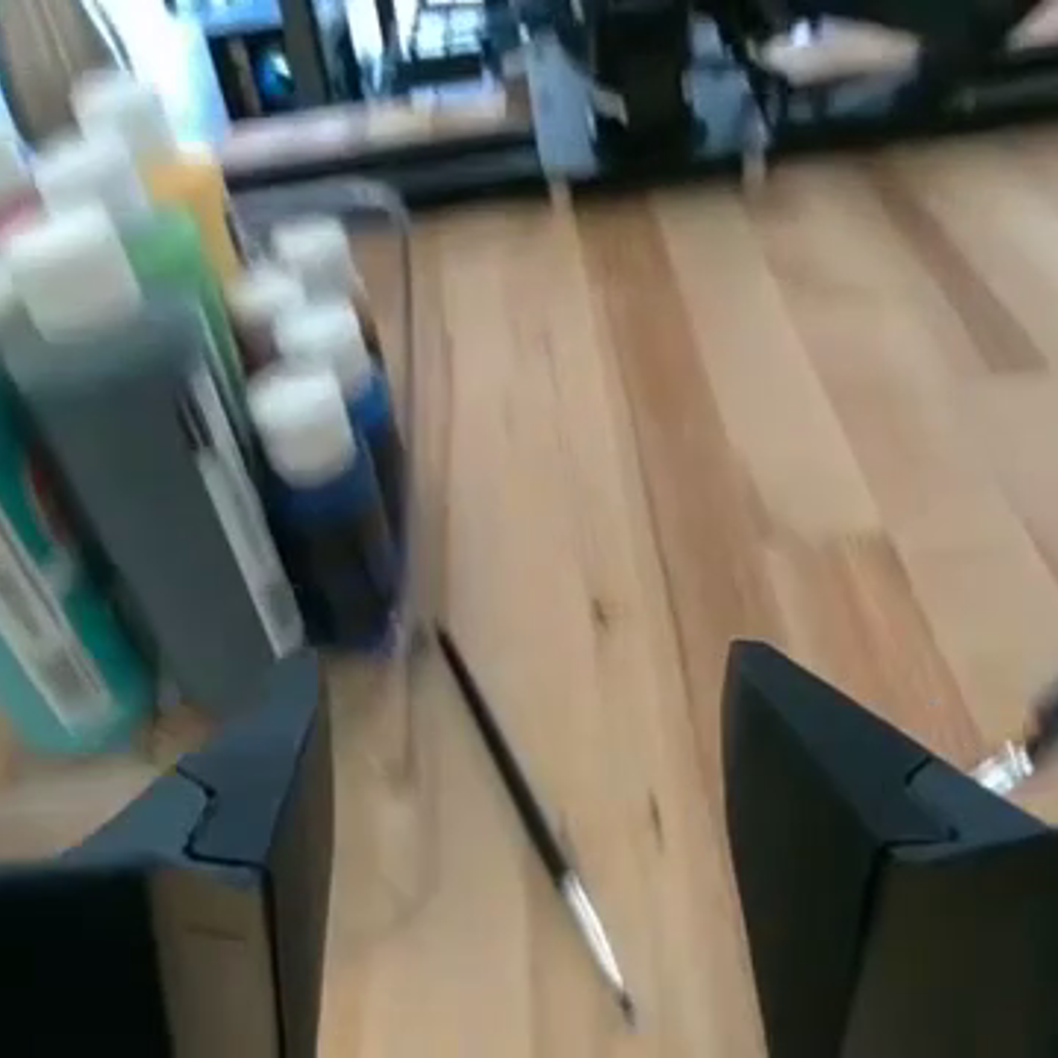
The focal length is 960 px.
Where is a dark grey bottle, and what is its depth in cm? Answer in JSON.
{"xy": [107, 368], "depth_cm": 22.8}
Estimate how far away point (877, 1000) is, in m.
0.064
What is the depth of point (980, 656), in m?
0.288
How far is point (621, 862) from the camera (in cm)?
26.2
